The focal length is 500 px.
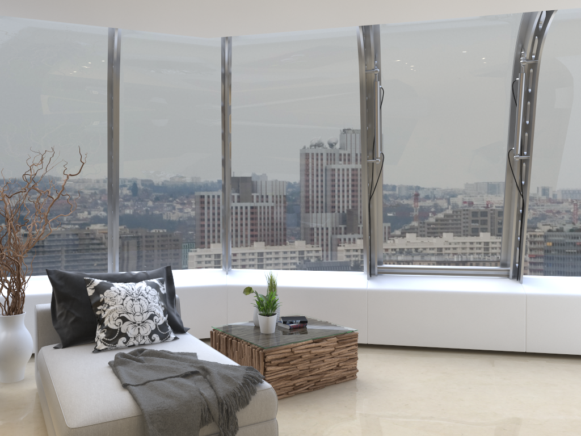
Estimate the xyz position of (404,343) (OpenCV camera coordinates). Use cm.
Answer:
(117, 129, 518)

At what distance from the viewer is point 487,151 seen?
5114mm

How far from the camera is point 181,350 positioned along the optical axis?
358 centimetres

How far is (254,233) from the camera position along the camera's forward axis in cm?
591

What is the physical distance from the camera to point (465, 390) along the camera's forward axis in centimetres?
405

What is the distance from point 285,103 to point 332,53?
0.73 m

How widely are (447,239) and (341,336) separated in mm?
1947

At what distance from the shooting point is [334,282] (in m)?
5.44

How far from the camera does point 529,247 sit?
5.31 m

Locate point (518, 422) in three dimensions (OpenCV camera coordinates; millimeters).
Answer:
(1557, 1394, 3430)

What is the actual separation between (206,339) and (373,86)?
10.7 ft

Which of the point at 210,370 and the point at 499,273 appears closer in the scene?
the point at 210,370

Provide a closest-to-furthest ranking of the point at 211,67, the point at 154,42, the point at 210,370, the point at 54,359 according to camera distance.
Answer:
the point at 210,370 < the point at 54,359 < the point at 154,42 < the point at 211,67

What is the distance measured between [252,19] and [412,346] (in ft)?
11.4

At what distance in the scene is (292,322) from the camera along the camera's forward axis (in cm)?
440

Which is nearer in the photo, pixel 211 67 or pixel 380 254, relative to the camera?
pixel 211 67

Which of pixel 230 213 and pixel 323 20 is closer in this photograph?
pixel 323 20

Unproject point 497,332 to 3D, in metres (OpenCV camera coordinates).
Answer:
(2.05, 1.14, 4.99)

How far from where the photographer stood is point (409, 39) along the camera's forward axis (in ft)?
15.7

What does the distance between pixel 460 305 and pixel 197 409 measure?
3.27 metres

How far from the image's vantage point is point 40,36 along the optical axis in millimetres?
4619

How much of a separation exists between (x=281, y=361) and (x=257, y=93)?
2.91 m

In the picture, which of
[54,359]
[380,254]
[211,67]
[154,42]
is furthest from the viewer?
[380,254]
